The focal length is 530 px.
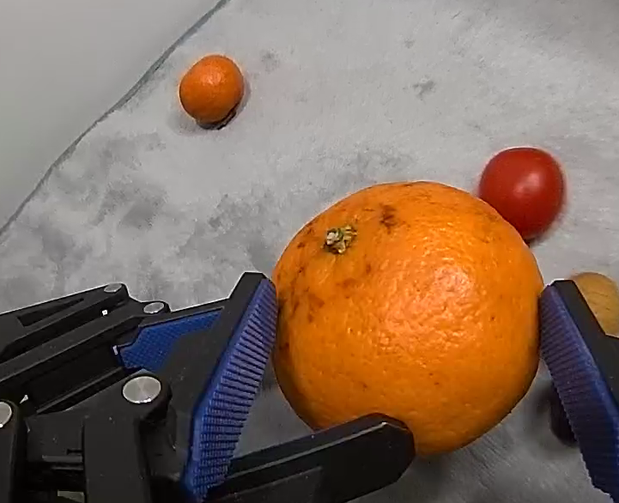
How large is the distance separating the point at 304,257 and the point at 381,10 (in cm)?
19.2

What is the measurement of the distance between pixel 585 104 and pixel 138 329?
18.5 centimetres

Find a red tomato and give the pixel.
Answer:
(522, 190)

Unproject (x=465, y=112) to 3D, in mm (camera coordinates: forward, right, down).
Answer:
(212, 66, -58)

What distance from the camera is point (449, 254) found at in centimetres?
10.8

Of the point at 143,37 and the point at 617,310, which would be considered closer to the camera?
the point at 617,310

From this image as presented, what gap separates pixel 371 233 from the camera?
117 mm

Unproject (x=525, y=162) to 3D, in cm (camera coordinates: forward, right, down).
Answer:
(16.6, 7.3, -2.9)

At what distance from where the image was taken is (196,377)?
0.090 meters

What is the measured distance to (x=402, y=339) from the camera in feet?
0.342

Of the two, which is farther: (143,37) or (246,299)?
(143,37)

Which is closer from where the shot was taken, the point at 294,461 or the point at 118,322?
the point at 294,461

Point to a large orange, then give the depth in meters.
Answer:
(408, 311), 0.105 meters

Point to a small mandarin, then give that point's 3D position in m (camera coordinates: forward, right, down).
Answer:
(210, 87), at (0.266, -0.054, -0.084)

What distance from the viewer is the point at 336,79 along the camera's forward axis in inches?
10.05

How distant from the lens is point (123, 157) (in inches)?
11.95

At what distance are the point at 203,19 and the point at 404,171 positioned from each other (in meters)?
0.214

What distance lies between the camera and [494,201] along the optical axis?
171 mm

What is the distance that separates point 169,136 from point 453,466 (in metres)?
0.229

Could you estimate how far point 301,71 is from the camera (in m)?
0.270
